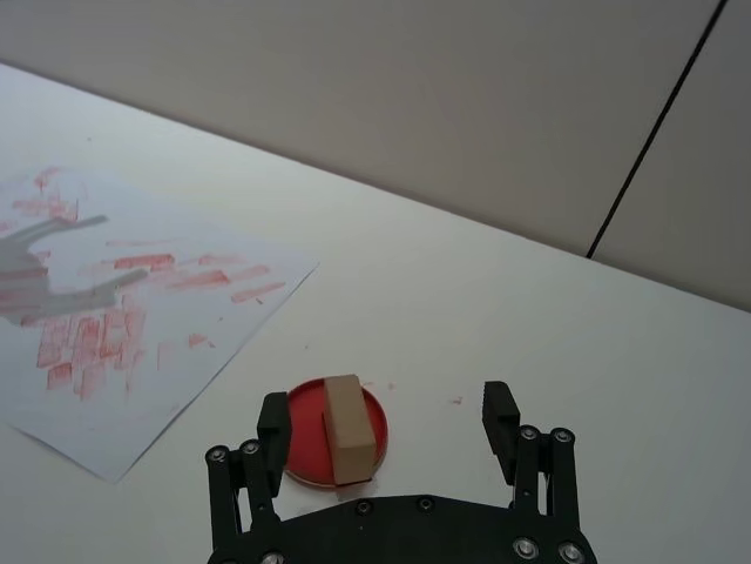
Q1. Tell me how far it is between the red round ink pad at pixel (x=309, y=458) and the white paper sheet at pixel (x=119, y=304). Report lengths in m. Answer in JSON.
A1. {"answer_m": 0.181}

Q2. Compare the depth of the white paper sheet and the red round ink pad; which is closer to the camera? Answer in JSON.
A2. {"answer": "red round ink pad"}

